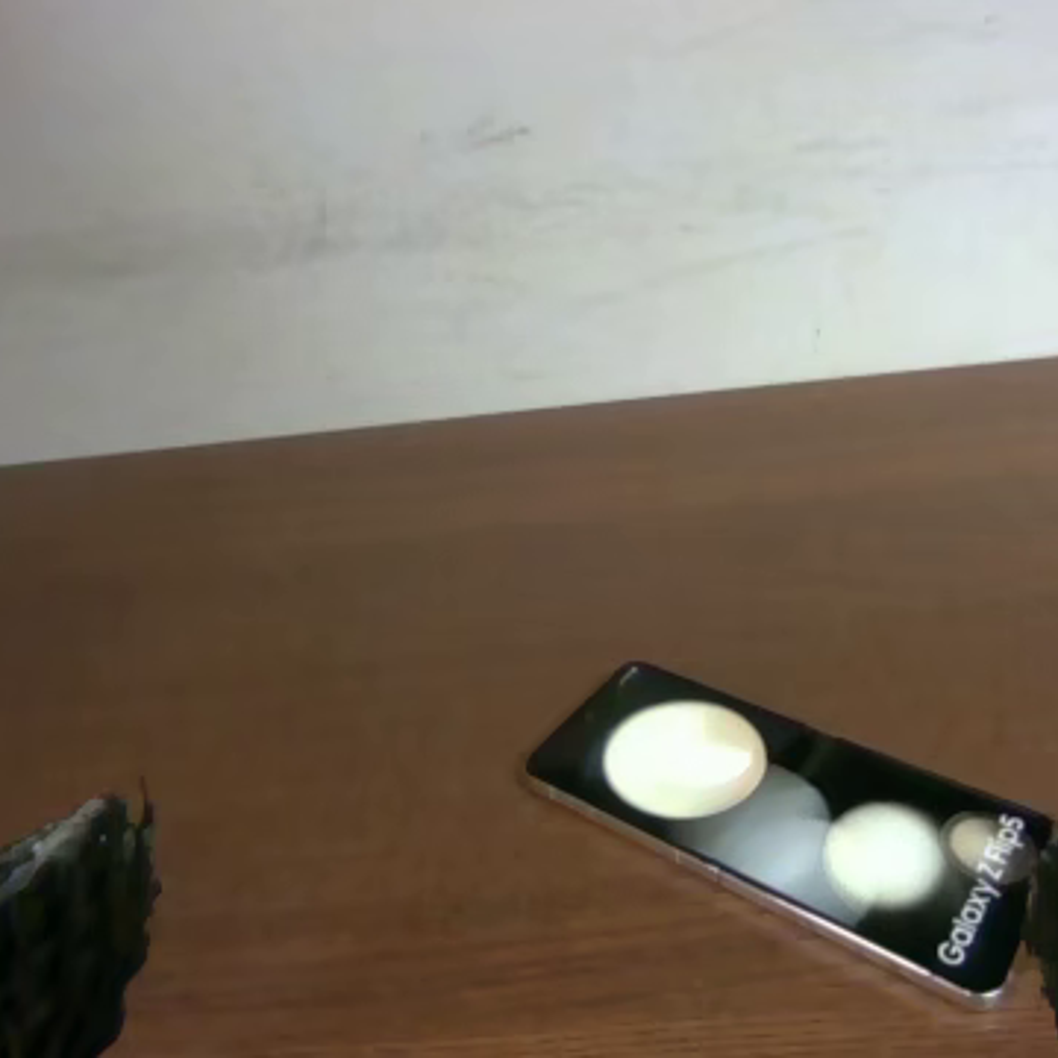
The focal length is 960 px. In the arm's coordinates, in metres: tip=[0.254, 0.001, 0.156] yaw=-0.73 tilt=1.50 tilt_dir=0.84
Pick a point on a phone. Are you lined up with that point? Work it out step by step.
Phone: pixel (886, 853)
Going straight down, the gripper lands: below the image
Error right in the image ≈ 0.066 m
Error up in the image ≈ 0.139 m
Image right, in the arm's axes = (cos(yaw), sin(yaw)) = (cos(-0.73), sin(-0.73)) = (0.745, -0.667)
Image up, in the arm's axes = (-sin(yaw), cos(yaw)) = (0.667, 0.745)
Move = error right × image right + error up × image up = 0.066 × (0.745, -0.667) + 0.139 × (0.667, 0.745) = (0.142, 0.060) m
Goal = tip + move = (0.254, 0.001) + (0.142, 0.060) = (0.396, 0.061) m
Distance to move = √(0.142² + 0.060²) = 0.154 m
Lined up (within 0.02 m)? 0.154 ≥ 0.02, so no
